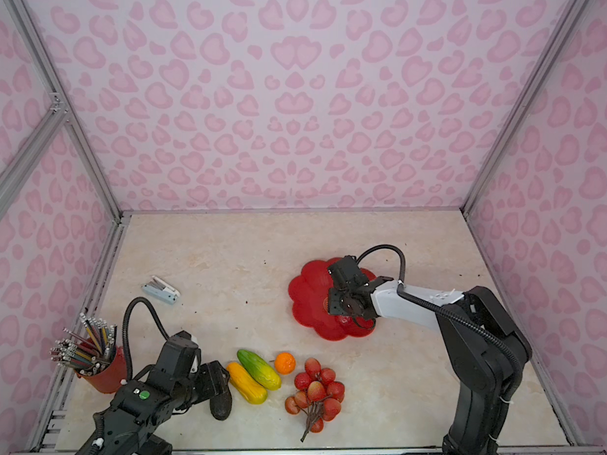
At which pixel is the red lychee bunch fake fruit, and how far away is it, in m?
(318, 395), 0.766 m
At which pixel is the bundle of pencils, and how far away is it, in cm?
(88, 351), 80.8 cm
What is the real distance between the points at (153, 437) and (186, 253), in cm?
55.1
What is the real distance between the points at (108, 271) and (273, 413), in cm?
64.3
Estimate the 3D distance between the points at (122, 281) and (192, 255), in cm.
21.0
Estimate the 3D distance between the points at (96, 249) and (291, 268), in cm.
62.2
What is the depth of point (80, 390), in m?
0.864
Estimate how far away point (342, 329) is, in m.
0.949
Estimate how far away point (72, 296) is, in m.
1.033
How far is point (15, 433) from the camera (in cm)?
80.0
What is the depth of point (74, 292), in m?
1.046
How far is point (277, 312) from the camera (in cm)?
99.5
